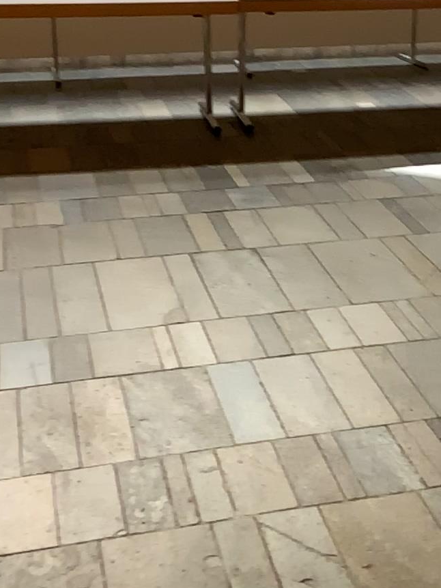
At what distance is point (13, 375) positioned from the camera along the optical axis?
3.27m

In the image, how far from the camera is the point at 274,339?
346 cm

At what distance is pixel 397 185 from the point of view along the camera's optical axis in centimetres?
483

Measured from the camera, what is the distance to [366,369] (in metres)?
3.26

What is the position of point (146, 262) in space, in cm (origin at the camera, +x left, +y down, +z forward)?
(27, -12, 404)

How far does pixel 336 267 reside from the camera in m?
3.97

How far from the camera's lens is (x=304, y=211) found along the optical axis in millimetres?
4534

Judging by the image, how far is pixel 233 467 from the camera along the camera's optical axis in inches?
111

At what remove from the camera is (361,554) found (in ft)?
8.11

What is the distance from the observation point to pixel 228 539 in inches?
100
